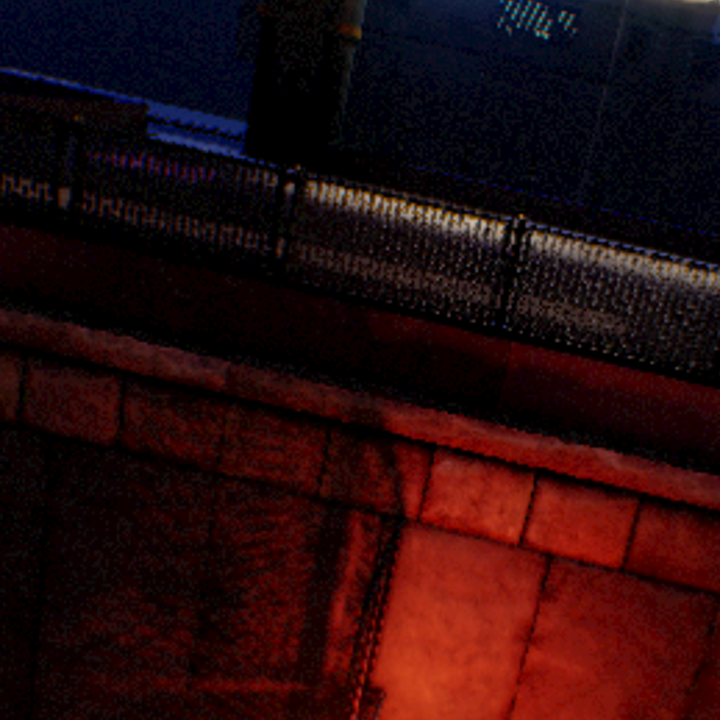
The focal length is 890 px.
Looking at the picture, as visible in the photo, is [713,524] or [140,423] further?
[140,423]

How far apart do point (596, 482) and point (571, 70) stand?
1314 inches

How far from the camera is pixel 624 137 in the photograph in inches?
1600

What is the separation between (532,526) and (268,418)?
3.27 meters

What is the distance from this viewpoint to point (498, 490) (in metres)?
9.97

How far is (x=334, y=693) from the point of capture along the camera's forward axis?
36.5 feet

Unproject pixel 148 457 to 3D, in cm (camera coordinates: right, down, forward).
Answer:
(-240, 116, 1086)

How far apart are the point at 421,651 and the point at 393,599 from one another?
30.7 inches

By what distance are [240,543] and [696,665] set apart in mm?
5630

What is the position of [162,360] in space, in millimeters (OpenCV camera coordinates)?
(-2115, 17, 10276)

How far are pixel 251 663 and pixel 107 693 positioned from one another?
2.03m

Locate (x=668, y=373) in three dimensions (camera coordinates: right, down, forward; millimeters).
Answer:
(3450, 158, 9491)

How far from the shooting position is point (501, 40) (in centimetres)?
3948

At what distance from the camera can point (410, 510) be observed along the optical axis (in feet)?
33.7

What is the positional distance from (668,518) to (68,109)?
24.1 meters

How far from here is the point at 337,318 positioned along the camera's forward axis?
1010cm

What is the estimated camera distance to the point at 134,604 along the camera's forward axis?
11.4 meters

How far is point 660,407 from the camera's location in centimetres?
952

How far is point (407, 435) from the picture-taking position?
9.87 meters
